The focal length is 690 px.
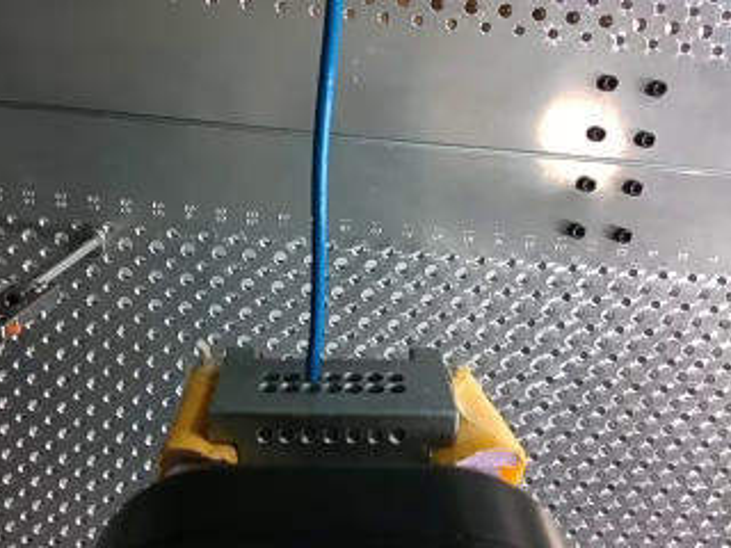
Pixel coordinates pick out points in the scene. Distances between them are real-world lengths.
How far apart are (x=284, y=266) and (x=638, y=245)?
0.753 feet

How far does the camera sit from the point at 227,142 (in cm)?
42.2

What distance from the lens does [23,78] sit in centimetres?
40.4

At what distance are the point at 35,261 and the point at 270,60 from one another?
198 millimetres

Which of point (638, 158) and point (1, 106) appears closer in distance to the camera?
point (1, 106)

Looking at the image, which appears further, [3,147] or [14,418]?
[14,418]

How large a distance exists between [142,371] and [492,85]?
29.4 cm

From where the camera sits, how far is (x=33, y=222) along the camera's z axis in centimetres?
42.7

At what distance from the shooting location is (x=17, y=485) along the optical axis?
0.48m

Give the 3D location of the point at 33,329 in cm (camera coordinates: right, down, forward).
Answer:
(-22.2, 3.7, 44.7)

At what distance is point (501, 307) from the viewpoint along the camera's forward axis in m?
0.46

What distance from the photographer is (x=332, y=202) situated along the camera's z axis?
0.44 metres

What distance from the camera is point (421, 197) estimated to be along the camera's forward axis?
1.444 ft

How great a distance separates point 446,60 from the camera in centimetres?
41.8

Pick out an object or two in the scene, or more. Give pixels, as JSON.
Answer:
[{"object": "connector", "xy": [334, 400]}]

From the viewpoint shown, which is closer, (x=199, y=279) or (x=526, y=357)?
(x=199, y=279)

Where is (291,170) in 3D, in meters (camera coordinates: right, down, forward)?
(-0.047, -0.065, 0.430)

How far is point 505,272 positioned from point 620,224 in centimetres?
7.7
